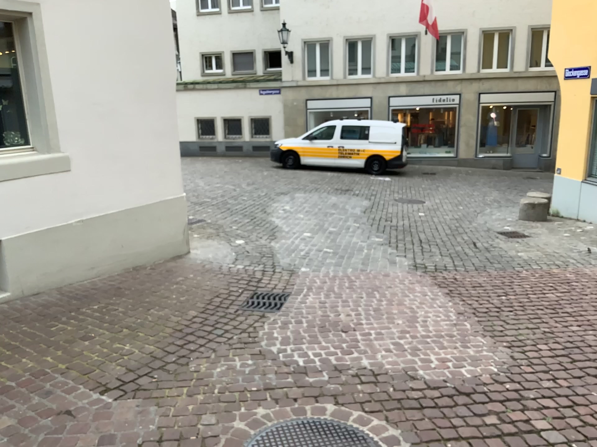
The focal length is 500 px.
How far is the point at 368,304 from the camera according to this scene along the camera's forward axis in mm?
4668

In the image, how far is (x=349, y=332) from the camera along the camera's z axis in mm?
3994

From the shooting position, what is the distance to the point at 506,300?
4875mm

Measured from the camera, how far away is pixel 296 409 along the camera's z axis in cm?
284

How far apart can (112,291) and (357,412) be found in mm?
3029

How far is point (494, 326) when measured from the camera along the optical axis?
4188 mm

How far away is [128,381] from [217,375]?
1.81 feet

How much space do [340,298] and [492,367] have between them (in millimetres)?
1743

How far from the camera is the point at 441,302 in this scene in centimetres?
478

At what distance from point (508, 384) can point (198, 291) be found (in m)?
2.96

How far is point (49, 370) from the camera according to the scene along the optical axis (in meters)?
3.27

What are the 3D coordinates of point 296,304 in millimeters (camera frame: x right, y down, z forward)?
(25, 757, 4648)

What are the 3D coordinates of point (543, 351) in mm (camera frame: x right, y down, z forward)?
(1832, 939, 3666)

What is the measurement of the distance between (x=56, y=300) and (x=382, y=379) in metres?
3.13

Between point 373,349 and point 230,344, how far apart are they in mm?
1058

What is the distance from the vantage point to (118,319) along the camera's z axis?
419 cm

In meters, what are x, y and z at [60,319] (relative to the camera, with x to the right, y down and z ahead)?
(-1.93, 0.79, 4.15)

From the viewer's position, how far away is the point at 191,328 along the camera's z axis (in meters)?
4.04
